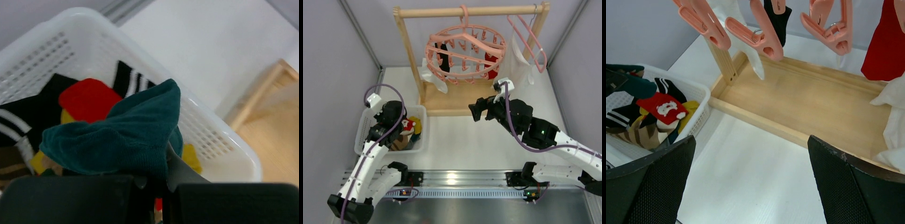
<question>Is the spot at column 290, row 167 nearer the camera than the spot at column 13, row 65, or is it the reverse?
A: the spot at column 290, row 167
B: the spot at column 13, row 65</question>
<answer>B</answer>
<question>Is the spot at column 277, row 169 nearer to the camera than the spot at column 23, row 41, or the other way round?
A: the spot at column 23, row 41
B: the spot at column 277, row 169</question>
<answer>A</answer>
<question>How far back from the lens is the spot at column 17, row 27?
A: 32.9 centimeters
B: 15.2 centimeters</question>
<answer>A</answer>
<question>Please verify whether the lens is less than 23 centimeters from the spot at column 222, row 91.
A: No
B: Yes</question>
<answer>A</answer>
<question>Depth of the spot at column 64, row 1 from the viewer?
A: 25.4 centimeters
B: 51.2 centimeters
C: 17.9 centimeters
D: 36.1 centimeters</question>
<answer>D</answer>
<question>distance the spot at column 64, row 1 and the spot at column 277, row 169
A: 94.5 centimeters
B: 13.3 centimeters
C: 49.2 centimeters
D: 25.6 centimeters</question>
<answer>C</answer>
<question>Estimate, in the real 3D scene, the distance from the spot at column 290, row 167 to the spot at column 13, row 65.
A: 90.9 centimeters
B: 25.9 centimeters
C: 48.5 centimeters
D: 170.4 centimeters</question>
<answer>C</answer>
